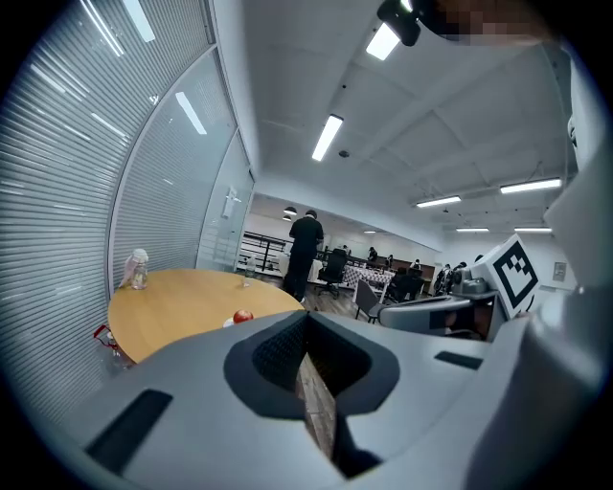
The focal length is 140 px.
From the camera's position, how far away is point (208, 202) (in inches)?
55.45

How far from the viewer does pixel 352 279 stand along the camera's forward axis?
11.049 ft

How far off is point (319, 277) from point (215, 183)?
2.628 metres

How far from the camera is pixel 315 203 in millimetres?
3802

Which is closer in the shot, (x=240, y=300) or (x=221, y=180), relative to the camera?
(x=240, y=300)

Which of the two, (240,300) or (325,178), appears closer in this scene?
(240,300)

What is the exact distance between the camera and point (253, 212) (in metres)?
5.220

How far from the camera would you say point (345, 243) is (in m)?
5.421

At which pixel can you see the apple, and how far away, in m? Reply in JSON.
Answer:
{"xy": [242, 316], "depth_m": 0.482}

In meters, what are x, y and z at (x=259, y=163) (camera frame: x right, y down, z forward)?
(-1.086, -1.855, 2.998)

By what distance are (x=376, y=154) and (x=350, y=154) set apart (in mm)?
670

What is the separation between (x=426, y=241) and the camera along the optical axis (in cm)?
489.9

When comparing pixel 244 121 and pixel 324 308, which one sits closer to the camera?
pixel 244 121

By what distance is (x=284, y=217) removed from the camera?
544.5 cm

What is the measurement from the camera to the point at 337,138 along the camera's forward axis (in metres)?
2.808

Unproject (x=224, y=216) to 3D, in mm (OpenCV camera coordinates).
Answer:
(-1241, -407, 2011)

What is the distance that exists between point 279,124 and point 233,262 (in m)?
3.237

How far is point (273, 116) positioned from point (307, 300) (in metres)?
3.833
